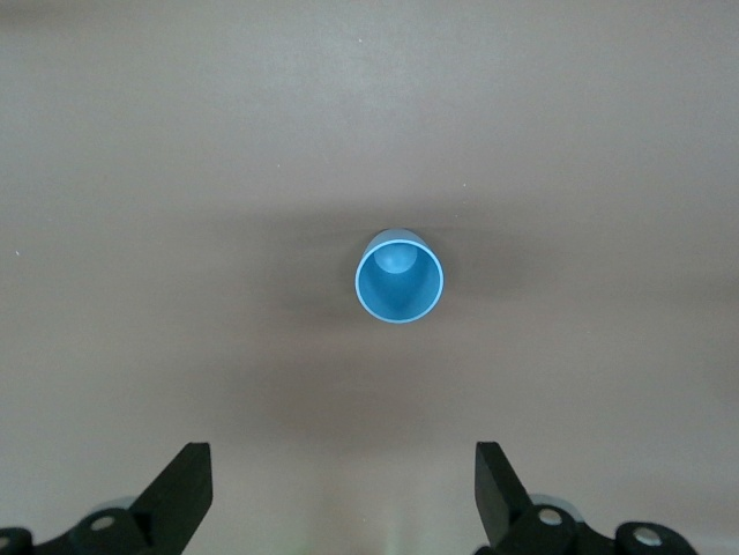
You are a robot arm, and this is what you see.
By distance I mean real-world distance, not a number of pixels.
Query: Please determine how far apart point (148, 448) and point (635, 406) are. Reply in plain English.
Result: Taking depth into account, point (148, 448) and point (635, 406) are 64.0 centimeters apart.
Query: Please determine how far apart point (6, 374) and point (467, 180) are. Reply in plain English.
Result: Taking depth into account, point (6, 374) and point (467, 180) are 60.0 centimeters apart.
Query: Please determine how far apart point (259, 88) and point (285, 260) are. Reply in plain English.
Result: Taking depth into account, point (259, 88) and point (285, 260) are 17.8 centimeters apart.
